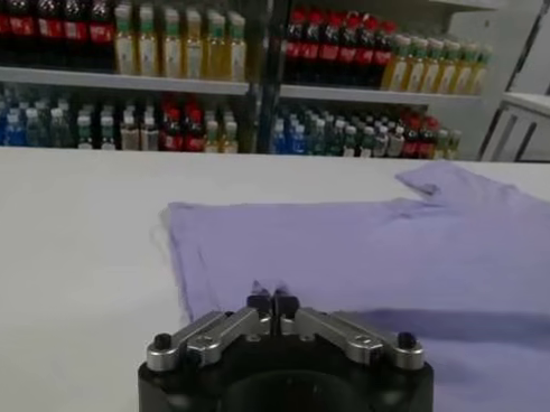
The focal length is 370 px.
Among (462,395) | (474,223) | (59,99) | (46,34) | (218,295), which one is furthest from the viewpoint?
(59,99)

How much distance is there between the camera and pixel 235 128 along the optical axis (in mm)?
1344

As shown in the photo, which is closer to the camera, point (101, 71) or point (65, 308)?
point (65, 308)

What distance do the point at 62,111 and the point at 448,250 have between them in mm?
1226

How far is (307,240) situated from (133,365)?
20.8cm

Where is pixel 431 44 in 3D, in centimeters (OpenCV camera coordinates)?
(58.3, -60.4, 142.3)

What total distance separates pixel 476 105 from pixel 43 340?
68.37 inches

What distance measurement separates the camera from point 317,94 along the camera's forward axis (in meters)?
1.346

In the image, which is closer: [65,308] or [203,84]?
[65,308]

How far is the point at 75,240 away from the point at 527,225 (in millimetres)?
527

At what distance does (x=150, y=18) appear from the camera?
3.667 feet

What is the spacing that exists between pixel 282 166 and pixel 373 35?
1043 mm

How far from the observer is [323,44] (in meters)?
1.307

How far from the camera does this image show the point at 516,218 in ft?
1.635

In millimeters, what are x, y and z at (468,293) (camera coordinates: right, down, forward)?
(177, 81, 348)

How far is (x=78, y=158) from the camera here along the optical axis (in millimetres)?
463

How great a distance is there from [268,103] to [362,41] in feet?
1.412

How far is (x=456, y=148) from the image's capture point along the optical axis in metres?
1.666

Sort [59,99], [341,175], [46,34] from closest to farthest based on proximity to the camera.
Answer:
[341,175]
[46,34]
[59,99]

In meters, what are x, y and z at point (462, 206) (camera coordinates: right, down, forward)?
(0.247, 0.001, 0.506)

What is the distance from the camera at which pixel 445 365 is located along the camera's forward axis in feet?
0.891

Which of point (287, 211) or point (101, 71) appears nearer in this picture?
point (287, 211)

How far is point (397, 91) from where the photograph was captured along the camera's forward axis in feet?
4.755
